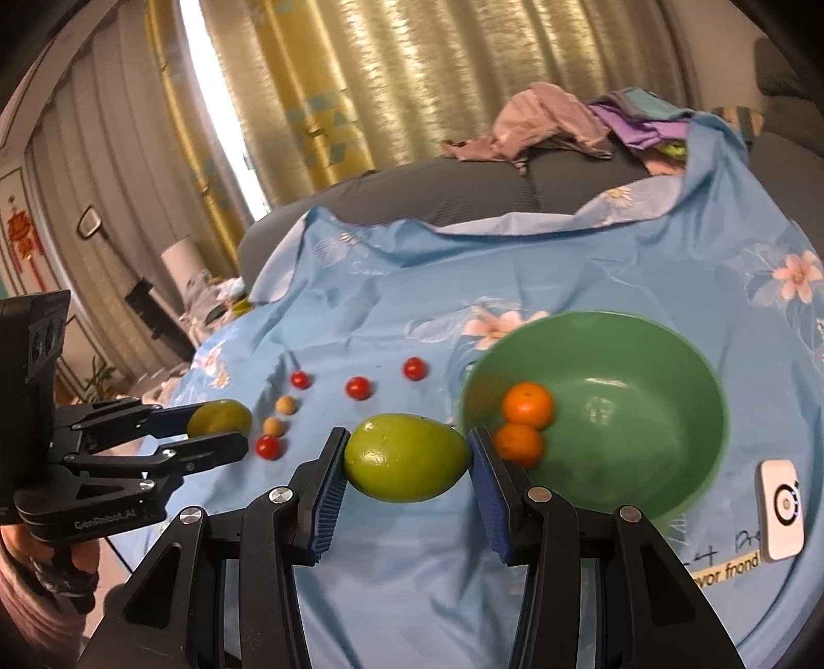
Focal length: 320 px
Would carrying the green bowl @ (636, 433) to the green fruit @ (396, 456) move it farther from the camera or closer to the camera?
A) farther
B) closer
B
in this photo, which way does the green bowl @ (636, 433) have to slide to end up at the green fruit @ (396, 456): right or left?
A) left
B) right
A
